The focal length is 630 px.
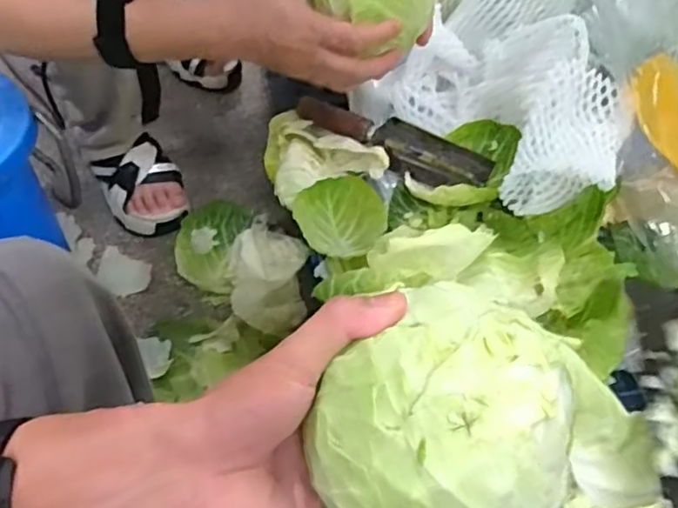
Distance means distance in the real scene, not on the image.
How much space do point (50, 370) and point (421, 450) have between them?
202 millimetres

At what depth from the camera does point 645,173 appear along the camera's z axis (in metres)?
0.637

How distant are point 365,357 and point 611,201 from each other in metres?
0.448

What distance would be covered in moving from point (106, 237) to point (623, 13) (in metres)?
0.715

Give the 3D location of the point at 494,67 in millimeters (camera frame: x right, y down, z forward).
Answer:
(188, -225, 759)

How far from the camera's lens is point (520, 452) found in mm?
262

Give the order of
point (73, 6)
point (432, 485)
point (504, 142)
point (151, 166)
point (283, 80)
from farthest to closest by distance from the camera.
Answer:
point (283, 80)
point (151, 166)
point (504, 142)
point (73, 6)
point (432, 485)

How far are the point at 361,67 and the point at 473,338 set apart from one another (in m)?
0.286

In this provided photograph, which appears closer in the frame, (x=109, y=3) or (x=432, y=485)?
(x=432, y=485)

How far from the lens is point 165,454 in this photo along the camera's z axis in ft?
0.863

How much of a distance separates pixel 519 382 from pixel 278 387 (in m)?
0.103

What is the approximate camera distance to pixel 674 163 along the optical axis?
2.095 ft

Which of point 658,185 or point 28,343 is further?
point 658,185

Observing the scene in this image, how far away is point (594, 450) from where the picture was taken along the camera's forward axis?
288mm

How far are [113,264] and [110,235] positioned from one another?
47 mm

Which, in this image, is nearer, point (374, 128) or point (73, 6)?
point (73, 6)

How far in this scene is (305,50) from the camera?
476 mm

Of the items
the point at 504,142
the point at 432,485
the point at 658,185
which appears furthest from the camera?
the point at 504,142

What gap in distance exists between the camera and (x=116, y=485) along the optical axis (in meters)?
0.259

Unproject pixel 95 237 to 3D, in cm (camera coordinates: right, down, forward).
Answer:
(-34.3, -2.3, 88.7)

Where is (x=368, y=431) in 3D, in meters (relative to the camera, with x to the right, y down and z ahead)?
(0.012, 0.075, 0.265)

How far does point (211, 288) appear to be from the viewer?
2.720ft

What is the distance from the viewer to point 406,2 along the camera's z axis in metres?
0.460
